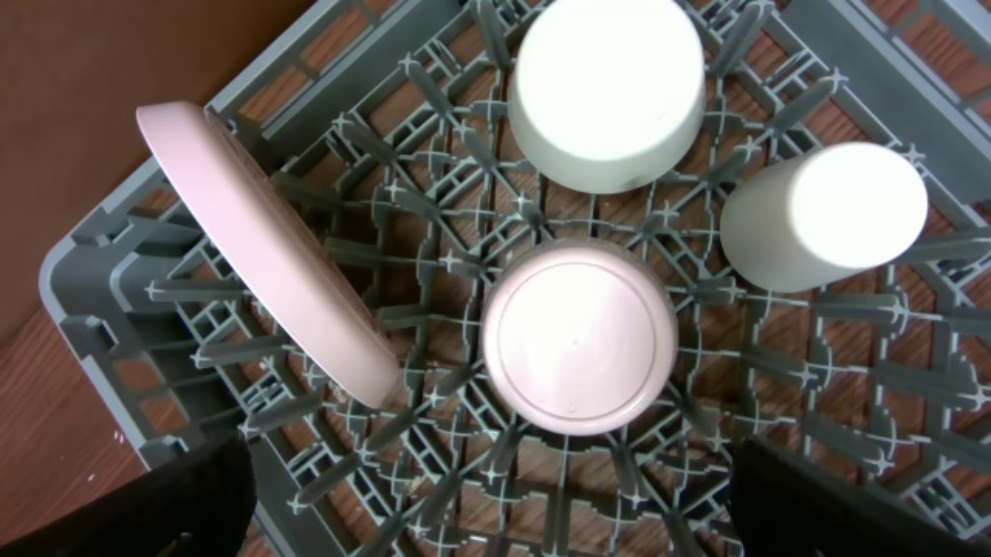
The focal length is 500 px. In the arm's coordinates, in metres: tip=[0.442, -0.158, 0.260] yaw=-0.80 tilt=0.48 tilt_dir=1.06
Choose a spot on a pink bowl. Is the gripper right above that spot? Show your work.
Pink bowl: pixel (581, 341)
Where the gripper would land: (541, 353)
Gap right in the image ≈ 0.021 m
Gap up in the image ≈ 0.007 m
Image right, in the arm's axes = (cos(yaw), sin(yaw)) = (cos(-0.80), sin(-0.80)) = (0.697, -0.717)
Image up, in the arm's axes = (-sin(yaw), cos(yaw)) = (0.717, 0.697)
Move = gap right × image right + gap up × image up = 0.021 × (0.697, -0.717) + 0.007 × (0.717, 0.697) = (0.020, -0.010) m
Target = tip + move = (0.442, -0.158) + (0.020, -0.010) = (0.462, -0.168) m
Distance to move = √(0.020² + (-0.010)²) = 0.022 m
Lined up (within 0.02 m)? 0.022 ≥ 0.02, so no
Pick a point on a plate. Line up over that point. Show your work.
Plate: pixel (265, 254)
Where the gripper would land: (541, 353)
Gap right in the image ≈ -0.095 m
Gap up in the image ≈ 0.045 m
Image right, in the arm's axes = (cos(yaw), sin(yaw)) = (cos(-0.80), sin(-0.80)) = (0.697, -0.717)
Image up, in the arm's axes = (-sin(yaw), cos(yaw)) = (0.717, 0.697)
Move = gap right × image right + gap up × image up = -0.095 × (0.697, -0.717) + 0.045 × (0.717, 0.697) = (-0.034, 0.099) m
Target = tip + move = (0.442, -0.158) + (-0.034, 0.099) = (0.408, -0.059) m
Distance to move = √((-0.034)² + 0.099²) = 0.105 m
Lined up to begin with (within 0.02 m)? 0.105 ≥ 0.02, so no
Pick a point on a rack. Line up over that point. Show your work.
Rack: pixel (107, 310)
Where the gripper would land: (541, 353)
Gap right in the image ≈ -0.294 m
Gap up in the image ≈ 0.017 m
Image right, in the arm's axes = (cos(yaw), sin(yaw)) = (cos(-0.80), sin(-0.80)) = (0.697, -0.717)
Image up, in the arm's axes = (-sin(yaw), cos(yaw)) = (0.717, 0.697)
Move = gap right × image right + gap up × image up = -0.294 × (0.697, -0.717) + 0.017 × (0.717, 0.697) = (-0.193, 0.223) m
Target = tip + move = (0.442, -0.158) + (-0.193, 0.223) = (0.249, 0.065) m
Distance to move = √((-0.193)² + 0.223²) = 0.295 m
Lined up to begin with (within 0.02 m)? 0.295 ≥ 0.02, so no
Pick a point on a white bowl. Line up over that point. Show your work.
White bowl: pixel (603, 85)
Where the gripper would land: (541, 353)
Gap right in the image ≈ 0.032 m
Gap up in the image ≈ 0.142 m
Image right, in the arm's axes = (cos(yaw), sin(yaw)) = (cos(-0.80), sin(-0.80)) = (0.697, -0.717)
Image up, in the arm's axes = (-sin(yaw), cos(yaw)) = (0.717, 0.697)
Move = gap right × image right + gap up × image up = 0.032 × (0.697, -0.717) + 0.142 × (0.717, 0.697) = (0.124, 0.076) m
Target = tip + move = (0.442, -0.158) + (0.124, 0.076) = (0.566, -0.082) m
Distance to move = √(0.124² + 0.076²) = 0.145 m
Lined up to begin with (within 0.02 m)? 0.145 ≥ 0.02, so no
